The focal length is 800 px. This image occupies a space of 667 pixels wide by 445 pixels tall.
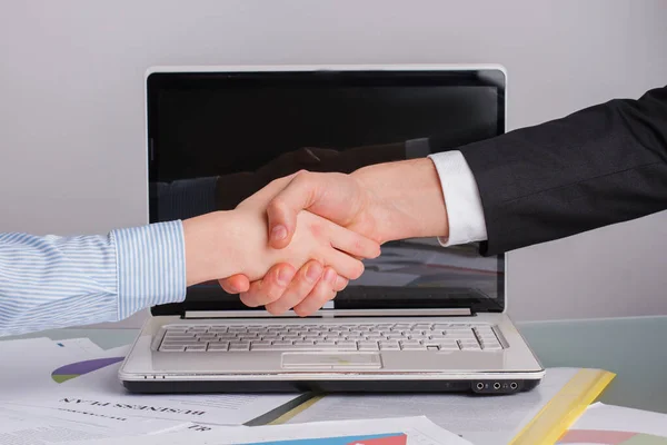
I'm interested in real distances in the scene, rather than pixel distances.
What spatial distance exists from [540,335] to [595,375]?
0.28 meters

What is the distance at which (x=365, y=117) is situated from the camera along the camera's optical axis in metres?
1.19

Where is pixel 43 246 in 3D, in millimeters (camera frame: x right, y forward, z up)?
(-345, 958, -28)

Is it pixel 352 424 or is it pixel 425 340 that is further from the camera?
pixel 425 340

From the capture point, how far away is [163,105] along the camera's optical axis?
1179mm

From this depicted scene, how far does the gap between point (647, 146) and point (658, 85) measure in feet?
1.74

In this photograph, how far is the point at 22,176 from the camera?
155 centimetres

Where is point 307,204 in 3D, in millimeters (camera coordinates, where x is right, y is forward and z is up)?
(-36, 1099, 25)

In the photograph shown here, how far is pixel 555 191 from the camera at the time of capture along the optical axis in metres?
1.10

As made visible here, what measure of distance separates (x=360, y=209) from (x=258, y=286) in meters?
0.20

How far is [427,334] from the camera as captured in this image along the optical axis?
3.53ft

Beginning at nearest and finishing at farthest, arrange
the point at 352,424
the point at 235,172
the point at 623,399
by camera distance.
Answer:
the point at 352,424 < the point at 623,399 < the point at 235,172

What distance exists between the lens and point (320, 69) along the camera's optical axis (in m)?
1.19

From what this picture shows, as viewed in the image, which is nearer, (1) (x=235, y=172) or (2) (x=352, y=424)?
(2) (x=352, y=424)

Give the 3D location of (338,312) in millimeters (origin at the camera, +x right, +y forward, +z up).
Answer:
(8, 1218, -135)

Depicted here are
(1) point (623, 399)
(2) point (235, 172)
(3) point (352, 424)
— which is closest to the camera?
(3) point (352, 424)

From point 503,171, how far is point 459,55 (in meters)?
0.50

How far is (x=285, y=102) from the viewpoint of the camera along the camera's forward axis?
3.91ft

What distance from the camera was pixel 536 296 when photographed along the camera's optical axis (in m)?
1.63

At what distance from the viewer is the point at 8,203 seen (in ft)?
5.13

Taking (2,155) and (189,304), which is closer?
(189,304)

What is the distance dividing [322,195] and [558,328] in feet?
1.69

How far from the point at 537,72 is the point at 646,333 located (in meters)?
0.53
